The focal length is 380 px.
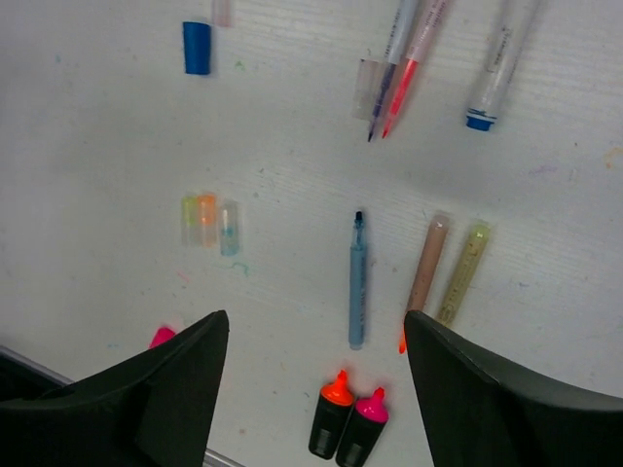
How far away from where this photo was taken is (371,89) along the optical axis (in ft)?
0.738

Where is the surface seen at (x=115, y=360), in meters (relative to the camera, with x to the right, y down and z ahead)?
(-0.215, 0.127, 0.399)

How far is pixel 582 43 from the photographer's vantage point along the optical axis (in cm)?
18.8

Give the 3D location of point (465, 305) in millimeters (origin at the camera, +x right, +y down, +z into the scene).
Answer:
(98, 44, 255)

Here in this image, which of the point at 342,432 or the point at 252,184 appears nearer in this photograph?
the point at 252,184

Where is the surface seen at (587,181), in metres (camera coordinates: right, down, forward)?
(0.147, -0.032, 0.207)

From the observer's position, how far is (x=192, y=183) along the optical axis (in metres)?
0.292

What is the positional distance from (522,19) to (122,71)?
0.262 m

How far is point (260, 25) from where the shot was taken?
0.235m

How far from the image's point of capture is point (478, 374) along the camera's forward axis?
0.084m

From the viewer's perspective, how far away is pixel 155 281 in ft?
1.116

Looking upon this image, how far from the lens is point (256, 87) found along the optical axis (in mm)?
249

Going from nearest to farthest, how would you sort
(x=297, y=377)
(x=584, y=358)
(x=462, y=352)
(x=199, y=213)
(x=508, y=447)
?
(x=508, y=447)
(x=462, y=352)
(x=584, y=358)
(x=199, y=213)
(x=297, y=377)

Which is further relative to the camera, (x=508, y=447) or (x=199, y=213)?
(x=199, y=213)

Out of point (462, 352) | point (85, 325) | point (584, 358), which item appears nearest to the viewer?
point (462, 352)

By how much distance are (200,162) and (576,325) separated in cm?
27.6

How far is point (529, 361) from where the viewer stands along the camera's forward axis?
254mm

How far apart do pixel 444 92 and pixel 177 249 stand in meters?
0.234

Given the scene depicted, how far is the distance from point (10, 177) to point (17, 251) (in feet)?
0.268

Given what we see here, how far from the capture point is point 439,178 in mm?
232

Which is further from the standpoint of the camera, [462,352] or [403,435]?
[403,435]

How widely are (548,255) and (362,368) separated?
0.510 ft

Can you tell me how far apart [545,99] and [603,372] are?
6.85 inches
